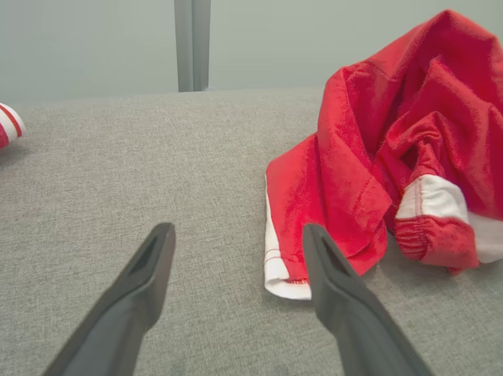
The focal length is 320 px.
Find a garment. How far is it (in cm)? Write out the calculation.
Position in the image: (423, 163)
Opposite edges: (378, 51), (416, 259)
Apparent size = √((416 - 378)² + (259 - 51)²) = 211 px
Physical size ≈ 12.3 cm
Depth = focal length · physical size / apparent size = 320 · 12.3 / 211 = 18.7 cm
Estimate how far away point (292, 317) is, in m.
0.166
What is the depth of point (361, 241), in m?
0.177
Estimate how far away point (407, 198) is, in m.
0.171
